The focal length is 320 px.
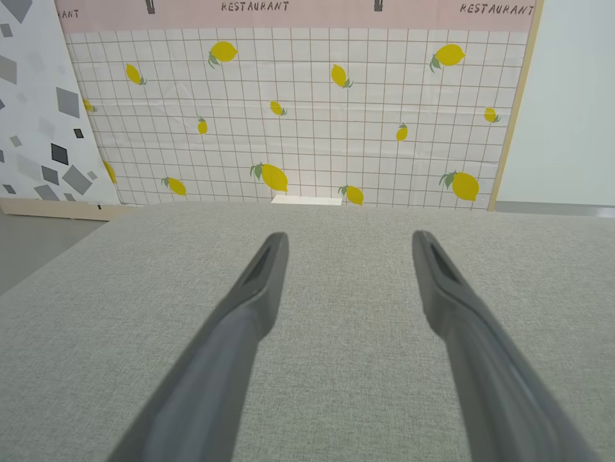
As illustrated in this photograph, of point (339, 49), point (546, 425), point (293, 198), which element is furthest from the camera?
point (293, 198)

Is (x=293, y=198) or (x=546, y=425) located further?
(x=293, y=198)

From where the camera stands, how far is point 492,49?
0.72 m

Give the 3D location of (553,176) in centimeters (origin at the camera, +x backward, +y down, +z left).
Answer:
(-100.0, -19.0, -86.0)

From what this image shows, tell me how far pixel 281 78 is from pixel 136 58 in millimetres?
426

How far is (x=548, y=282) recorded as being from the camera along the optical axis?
28.7 cm

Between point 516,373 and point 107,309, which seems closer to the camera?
point 516,373

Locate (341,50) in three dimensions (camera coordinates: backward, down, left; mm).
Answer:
(-793, -474, -87)

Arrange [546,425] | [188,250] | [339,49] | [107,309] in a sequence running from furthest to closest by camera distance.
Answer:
[339,49] → [188,250] → [107,309] → [546,425]

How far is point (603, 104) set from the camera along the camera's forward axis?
85.7cm

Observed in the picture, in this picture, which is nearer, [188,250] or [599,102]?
[188,250]

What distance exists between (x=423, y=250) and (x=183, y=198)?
3.742 ft

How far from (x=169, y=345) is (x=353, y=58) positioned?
2.621 ft

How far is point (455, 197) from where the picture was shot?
93.9 cm

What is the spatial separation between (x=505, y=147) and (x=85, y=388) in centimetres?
100.7

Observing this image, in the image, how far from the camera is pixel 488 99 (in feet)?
2.57

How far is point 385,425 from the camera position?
19.7 cm

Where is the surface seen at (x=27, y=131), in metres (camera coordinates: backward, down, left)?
(-1.116, -0.346, 0.968)

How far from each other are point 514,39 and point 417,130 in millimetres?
317

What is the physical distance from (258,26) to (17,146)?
1.01 meters

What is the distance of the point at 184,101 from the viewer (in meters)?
0.94

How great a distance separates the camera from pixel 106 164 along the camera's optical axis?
3.680 feet

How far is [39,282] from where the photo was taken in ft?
1.18
